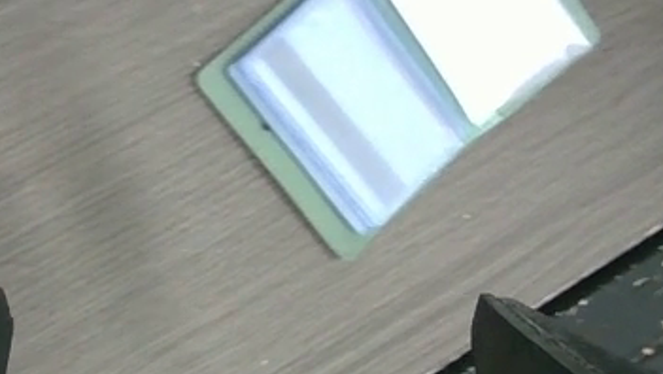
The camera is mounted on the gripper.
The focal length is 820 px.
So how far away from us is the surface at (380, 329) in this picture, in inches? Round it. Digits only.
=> 15
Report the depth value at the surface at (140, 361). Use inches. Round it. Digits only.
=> 13
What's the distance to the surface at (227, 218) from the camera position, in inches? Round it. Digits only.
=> 13
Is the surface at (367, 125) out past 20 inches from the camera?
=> No
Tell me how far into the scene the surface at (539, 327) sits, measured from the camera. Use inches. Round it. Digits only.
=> 5
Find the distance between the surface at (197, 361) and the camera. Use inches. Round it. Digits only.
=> 13
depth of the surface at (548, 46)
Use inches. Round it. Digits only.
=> 14
